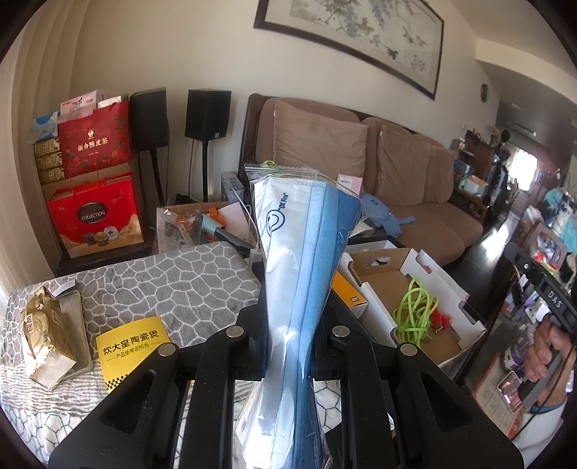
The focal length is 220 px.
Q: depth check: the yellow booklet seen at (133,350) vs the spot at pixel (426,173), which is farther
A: The spot at pixel (426,173)
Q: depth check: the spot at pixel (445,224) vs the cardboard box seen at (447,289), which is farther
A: The spot at pixel (445,224)
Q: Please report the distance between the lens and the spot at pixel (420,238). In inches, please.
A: 39.9 inches
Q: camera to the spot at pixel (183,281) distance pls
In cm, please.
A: 35.4 centimeters
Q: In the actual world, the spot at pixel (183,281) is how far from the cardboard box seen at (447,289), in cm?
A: 48.1 centimeters
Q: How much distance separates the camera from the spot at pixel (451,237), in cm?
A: 109.4 centimeters
